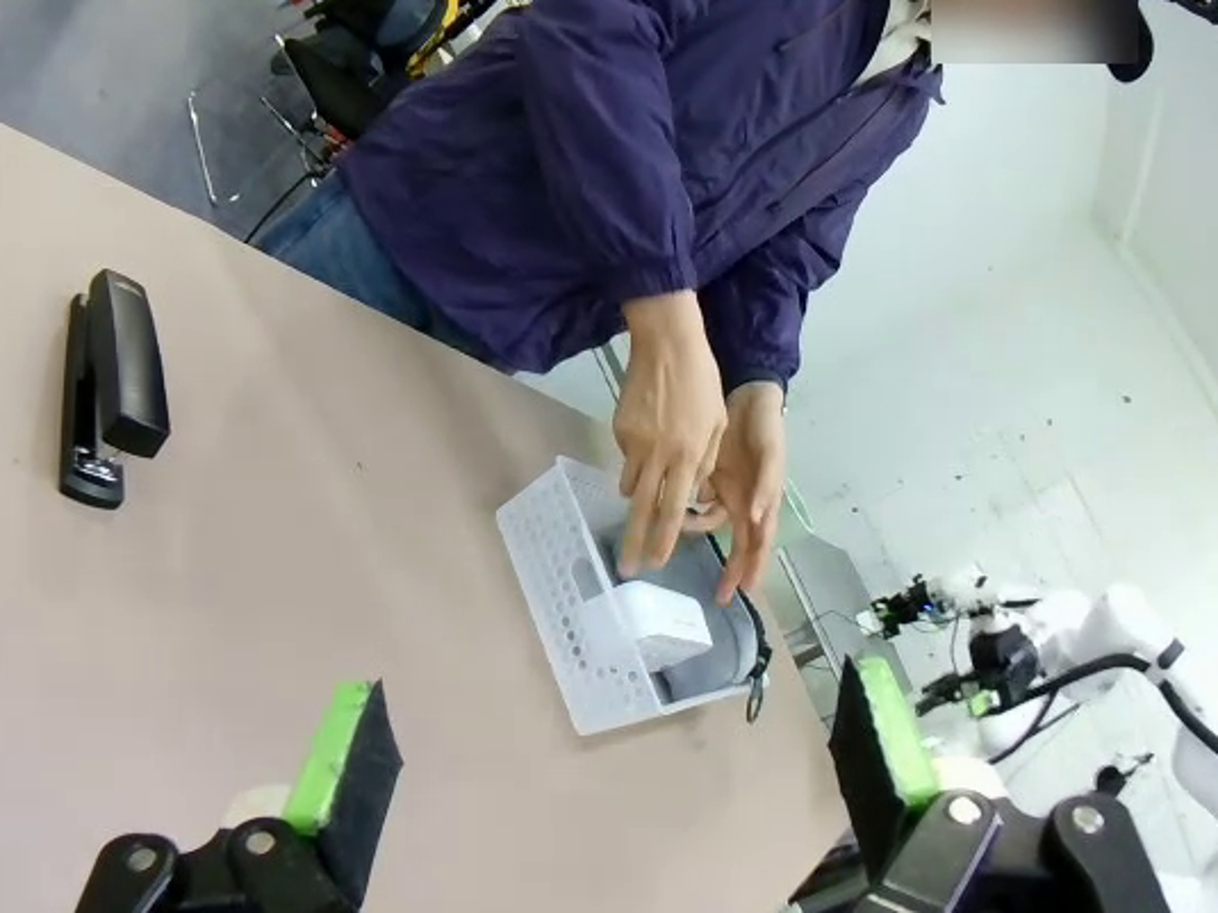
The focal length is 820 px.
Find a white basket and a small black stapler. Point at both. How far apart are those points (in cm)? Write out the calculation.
White basket: at (554, 522), depth ≈ 63.4 cm
Small black stapler: at (112, 404), depth ≈ 31.6 cm
Offset in the image plane ≈ 19.8 cm
Depth offset = 63.4 - 31.6 = 31.8 cm
Distance = sqrt(offset in the image plane^2 + depth offset^2) = sqrt(19.8^2 + 31.8^2) = 37.5 cm
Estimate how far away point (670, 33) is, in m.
0.56
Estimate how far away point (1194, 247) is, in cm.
257.2
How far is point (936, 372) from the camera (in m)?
3.56
